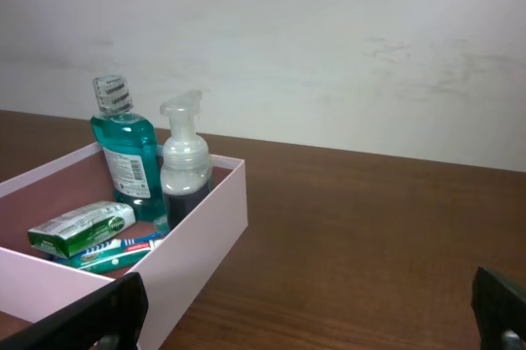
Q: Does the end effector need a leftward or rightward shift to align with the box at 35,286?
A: left
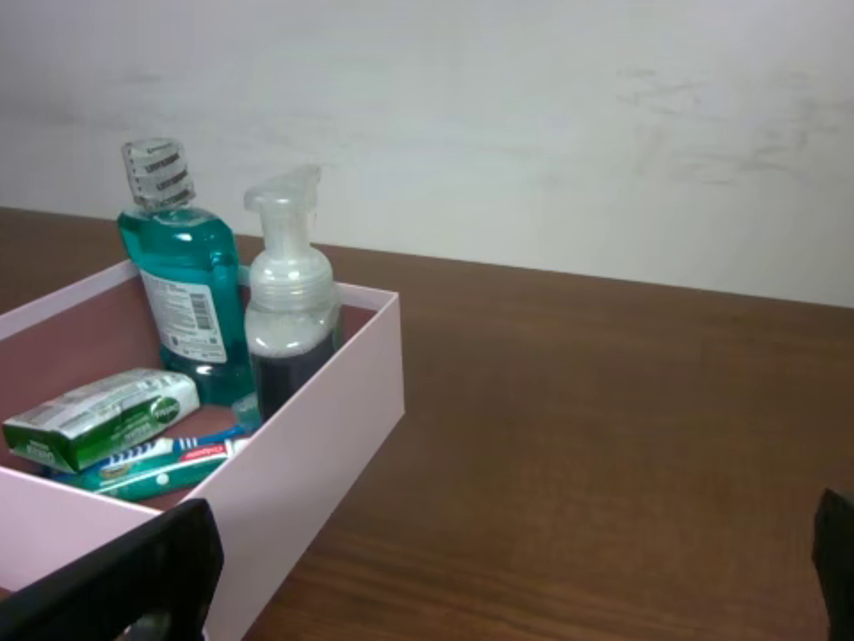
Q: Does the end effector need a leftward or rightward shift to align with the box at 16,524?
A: left
